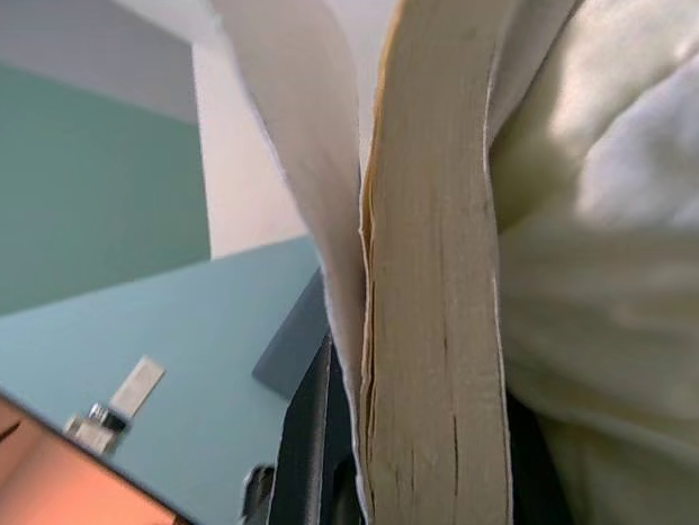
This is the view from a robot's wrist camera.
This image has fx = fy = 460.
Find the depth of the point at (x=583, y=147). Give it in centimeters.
around 8.0 cm
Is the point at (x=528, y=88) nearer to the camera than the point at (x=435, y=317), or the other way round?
the point at (x=435, y=317)
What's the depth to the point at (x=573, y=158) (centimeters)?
around 8.0 cm
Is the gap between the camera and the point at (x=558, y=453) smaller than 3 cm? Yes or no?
no
